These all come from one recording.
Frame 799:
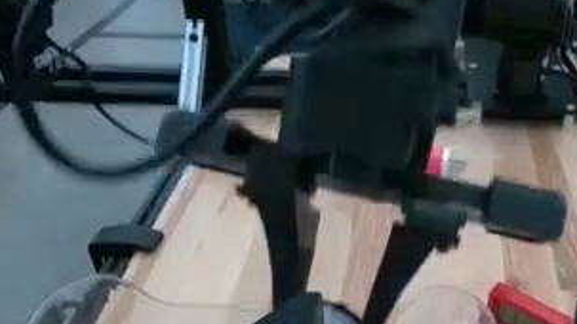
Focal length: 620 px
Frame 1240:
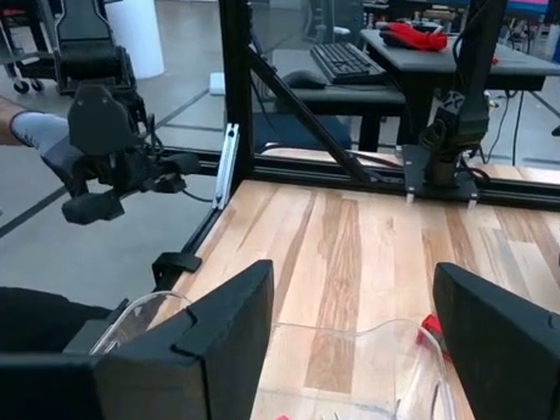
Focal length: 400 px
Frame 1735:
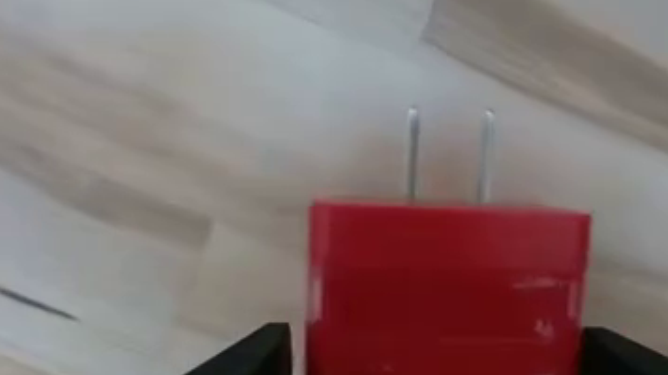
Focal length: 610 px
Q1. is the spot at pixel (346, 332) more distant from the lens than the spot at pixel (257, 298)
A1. No

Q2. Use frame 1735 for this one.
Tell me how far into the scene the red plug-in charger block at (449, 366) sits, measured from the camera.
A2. 9 cm

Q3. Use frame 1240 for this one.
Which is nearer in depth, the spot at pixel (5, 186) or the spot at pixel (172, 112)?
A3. The spot at pixel (5, 186)

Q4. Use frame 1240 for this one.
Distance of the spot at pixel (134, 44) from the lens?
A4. 400 cm

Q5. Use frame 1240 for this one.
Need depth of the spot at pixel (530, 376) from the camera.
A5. 6 cm

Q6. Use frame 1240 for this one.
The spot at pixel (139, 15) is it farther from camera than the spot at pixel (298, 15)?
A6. Yes

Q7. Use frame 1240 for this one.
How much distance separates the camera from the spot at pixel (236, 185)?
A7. 74 cm

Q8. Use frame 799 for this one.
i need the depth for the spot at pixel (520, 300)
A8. 42 cm

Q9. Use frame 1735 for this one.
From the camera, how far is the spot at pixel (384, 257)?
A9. 10 cm

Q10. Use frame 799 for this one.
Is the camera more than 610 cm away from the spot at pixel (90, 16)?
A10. No

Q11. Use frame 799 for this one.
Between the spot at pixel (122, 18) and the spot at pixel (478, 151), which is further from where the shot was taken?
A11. The spot at pixel (122, 18)

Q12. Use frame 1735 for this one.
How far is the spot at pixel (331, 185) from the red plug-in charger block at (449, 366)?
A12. 5 cm

